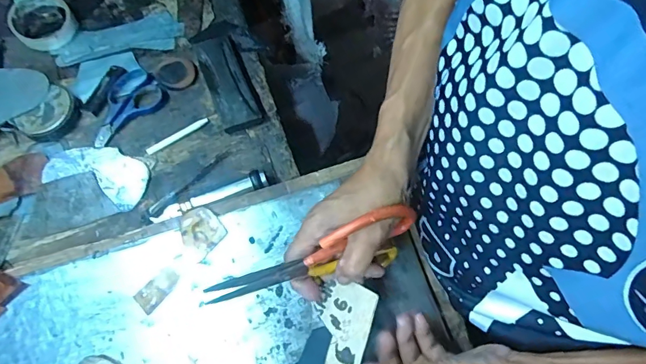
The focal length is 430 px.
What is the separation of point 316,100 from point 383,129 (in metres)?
1.086

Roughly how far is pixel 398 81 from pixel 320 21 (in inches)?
58.33

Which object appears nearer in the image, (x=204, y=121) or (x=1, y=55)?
(x=204, y=121)

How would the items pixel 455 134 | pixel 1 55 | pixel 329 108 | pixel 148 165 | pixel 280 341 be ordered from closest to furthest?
pixel 455 134, pixel 280 341, pixel 148 165, pixel 1 55, pixel 329 108

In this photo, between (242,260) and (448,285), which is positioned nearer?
(448,285)

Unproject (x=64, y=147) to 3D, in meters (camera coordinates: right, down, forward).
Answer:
(-0.333, -0.044, 0.553)

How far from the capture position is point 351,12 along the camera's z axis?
5.908ft

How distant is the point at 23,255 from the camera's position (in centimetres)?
50.6

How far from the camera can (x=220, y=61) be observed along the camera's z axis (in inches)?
22.94

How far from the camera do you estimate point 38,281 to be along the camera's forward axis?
46.6cm

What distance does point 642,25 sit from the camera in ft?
0.567

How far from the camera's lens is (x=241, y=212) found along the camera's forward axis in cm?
47.9

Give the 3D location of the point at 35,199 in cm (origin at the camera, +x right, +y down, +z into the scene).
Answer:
(-34.9, 2.2, 52.3)

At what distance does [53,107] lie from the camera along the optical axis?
21.85 inches

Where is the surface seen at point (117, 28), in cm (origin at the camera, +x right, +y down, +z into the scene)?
(-31.7, -23.6, 66.3)

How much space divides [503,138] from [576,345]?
0.642 feet

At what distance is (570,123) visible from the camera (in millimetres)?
219

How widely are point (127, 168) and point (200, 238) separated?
5.98 inches

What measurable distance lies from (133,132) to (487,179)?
1.491ft

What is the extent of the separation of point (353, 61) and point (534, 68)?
1.540 m

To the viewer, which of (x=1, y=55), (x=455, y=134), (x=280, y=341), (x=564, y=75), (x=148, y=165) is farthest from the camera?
(x=1, y=55)

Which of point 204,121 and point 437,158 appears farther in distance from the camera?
point 204,121

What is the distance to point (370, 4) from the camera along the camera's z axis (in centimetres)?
170.5
